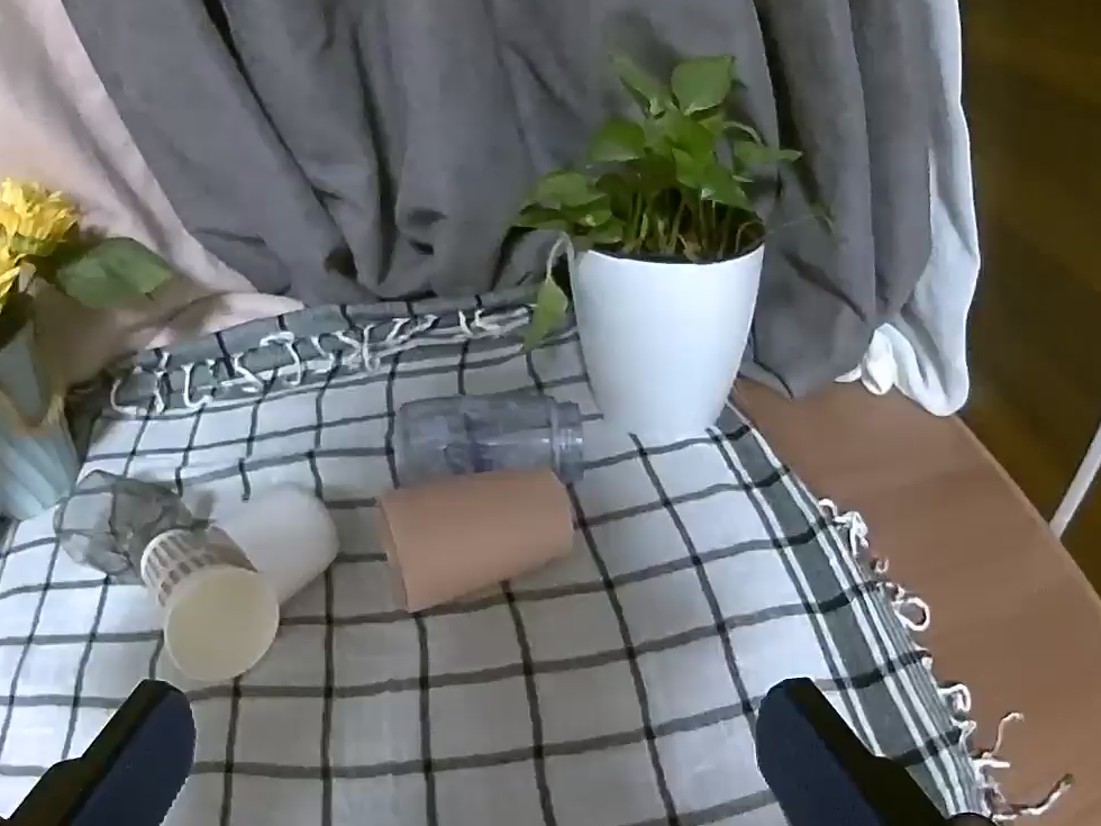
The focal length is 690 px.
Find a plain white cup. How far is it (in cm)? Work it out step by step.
Location: (297, 539)
Edge pixels: (255, 495), (318, 574)
Apparent size = √((318 − 255)² + (574 − 495)²) = 101 px
Actual size ≈ 6.3 cm
Depth = focal length × actual size / apparent size = 690 × 6.3 / 101 = 43.0 cm
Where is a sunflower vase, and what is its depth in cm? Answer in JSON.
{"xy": [3, 446], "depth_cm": 47.3}
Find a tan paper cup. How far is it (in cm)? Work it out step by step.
Location: (473, 535)
Edge pixels: (389, 555), (572, 509)
Apparent size = √((572 − 389)² + (555 − 509)²) = 189 px
Actual size ≈ 11.0 cm
Depth = focal length × actual size / apparent size = 690 × 11.0 / 189 = 40.2 cm
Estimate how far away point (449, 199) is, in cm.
50.7
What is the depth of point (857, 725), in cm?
31.8
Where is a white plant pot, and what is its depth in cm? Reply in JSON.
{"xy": [660, 344], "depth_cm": 44.3}
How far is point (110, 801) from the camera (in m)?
0.07
